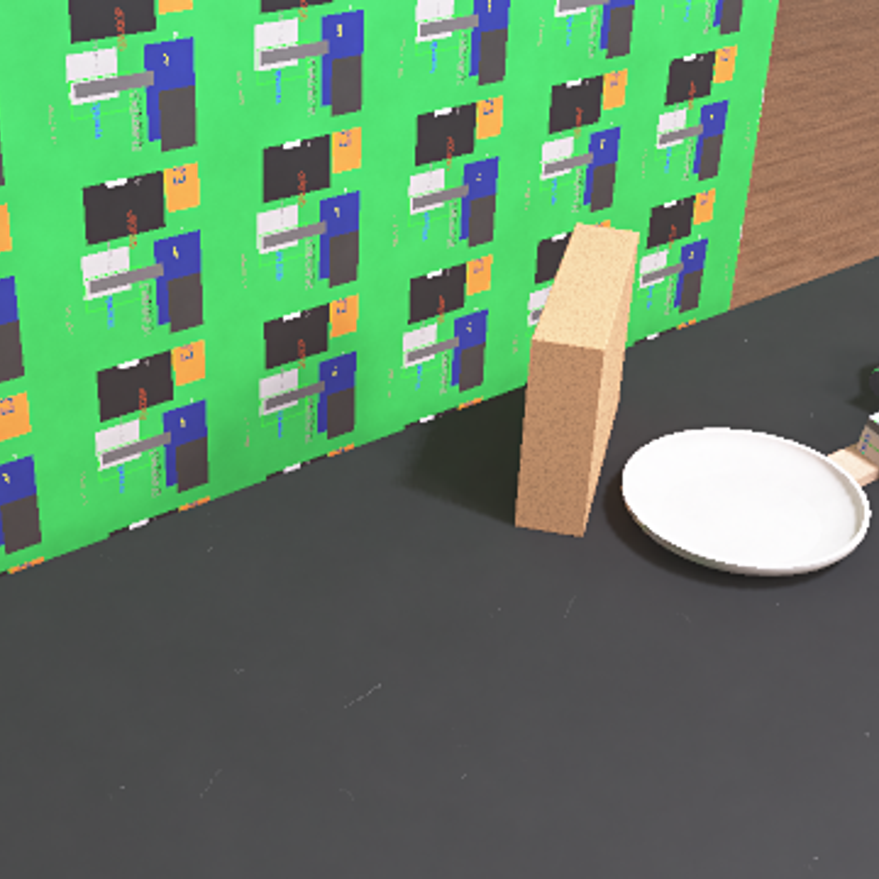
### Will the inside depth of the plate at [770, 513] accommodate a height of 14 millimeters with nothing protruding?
Yes

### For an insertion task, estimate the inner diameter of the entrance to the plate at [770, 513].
165 millimeters

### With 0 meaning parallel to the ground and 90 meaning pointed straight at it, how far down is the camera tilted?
32 deg

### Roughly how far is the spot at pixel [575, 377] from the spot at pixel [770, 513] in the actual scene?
196 millimeters

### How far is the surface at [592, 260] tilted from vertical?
90 deg

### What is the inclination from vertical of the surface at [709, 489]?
90 deg

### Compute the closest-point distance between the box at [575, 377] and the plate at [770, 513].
19 millimeters

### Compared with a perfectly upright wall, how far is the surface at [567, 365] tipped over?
0 deg

